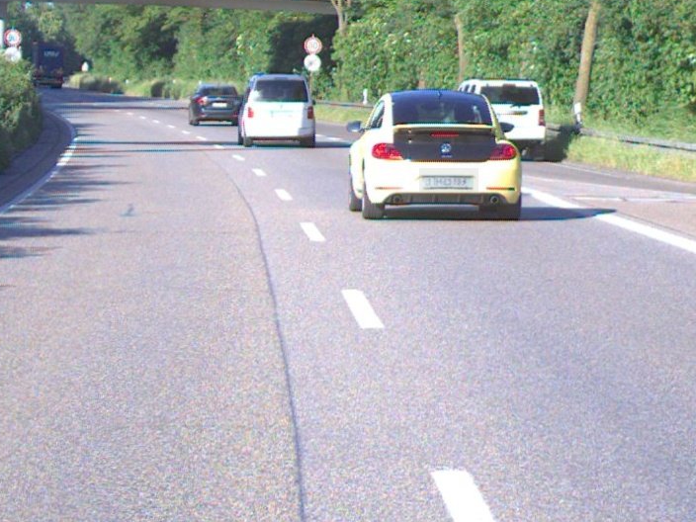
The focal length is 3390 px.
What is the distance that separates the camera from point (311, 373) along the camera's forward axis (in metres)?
18.1

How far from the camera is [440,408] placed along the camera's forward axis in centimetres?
1618

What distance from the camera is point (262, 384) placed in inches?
682

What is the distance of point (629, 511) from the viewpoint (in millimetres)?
12309

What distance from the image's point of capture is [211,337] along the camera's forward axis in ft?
66.7

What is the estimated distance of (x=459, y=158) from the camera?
3675 centimetres

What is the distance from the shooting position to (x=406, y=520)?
11907mm

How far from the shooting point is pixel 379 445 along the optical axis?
569 inches

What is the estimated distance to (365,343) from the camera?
65.4 feet
